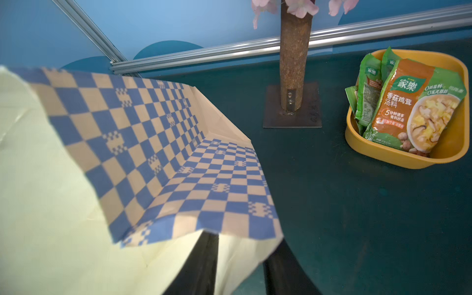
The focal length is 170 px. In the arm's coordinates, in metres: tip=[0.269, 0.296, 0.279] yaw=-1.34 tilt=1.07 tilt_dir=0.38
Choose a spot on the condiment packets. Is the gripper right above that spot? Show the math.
Condiment packets: at (413, 107)
Spot straight below the gripper: (237, 233)
Gap right in the picture ~ 0.272 m
Gap up in the picture ~ 0.194 m
Picture right, in the arm's axes = (cos(yaw), sin(yaw)) = (cos(-1.34), sin(-1.34)) = (0.229, -0.973)
Picture up, in the arm's axes = (-sin(yaw), cos(yaw)) = (0.973, 0.229)
Move = gap right * picture right + gap up * picture up = 0.272 * (0.229, -0.973) + 0.194 * (0.973, 0.229) = (0.251, -0.220) m
New position = tip + move = (0.269, 0.296) + (0.251, -0.220) = (0.520, 0.076) m
Length of the move = sqrt(0.251**2 + (-0.220)**2) = 0.334 m
Lined up (within 0.02 m)? 0.334 >= 0.02, so no
